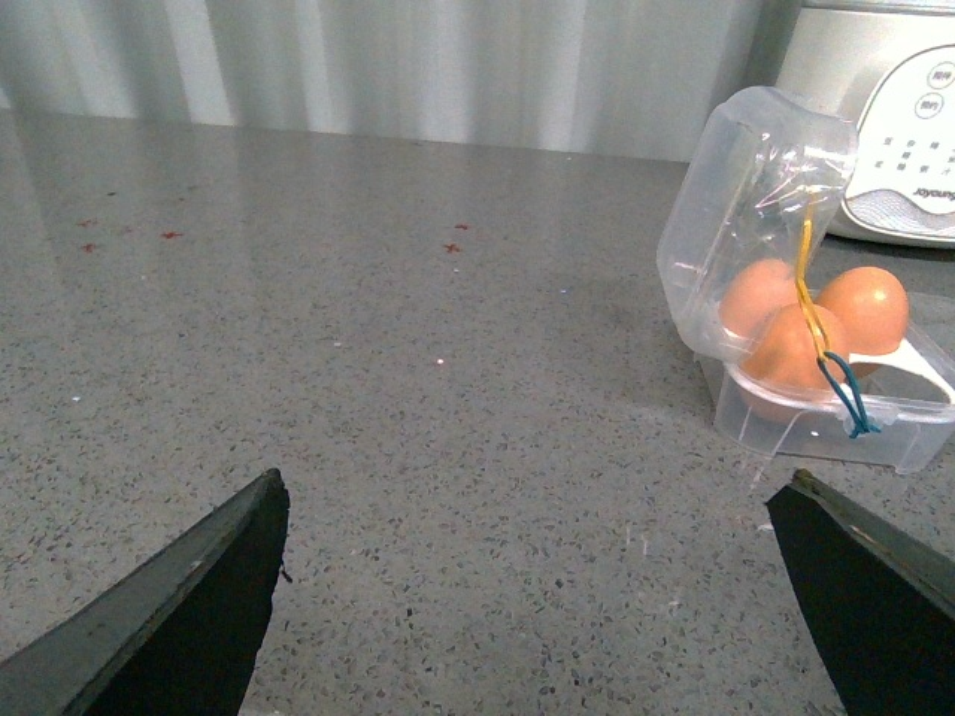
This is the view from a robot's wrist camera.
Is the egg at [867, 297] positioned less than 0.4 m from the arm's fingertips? yes
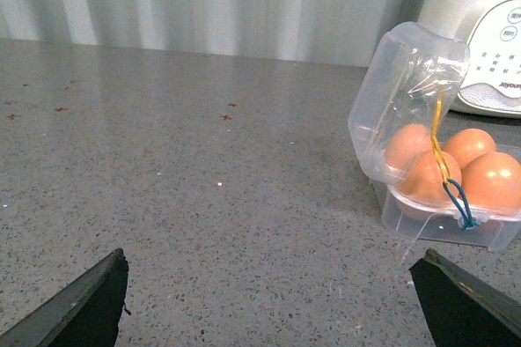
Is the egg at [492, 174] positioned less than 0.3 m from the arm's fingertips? yes
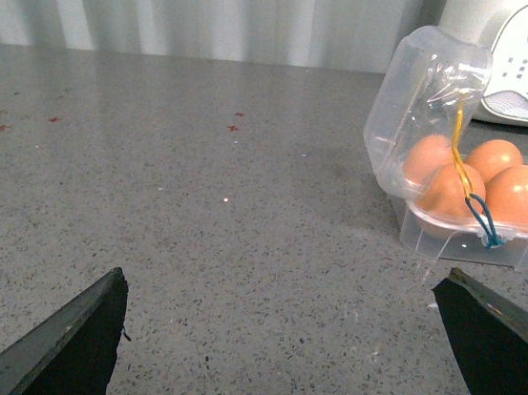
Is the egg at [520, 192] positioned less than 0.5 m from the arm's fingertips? yes
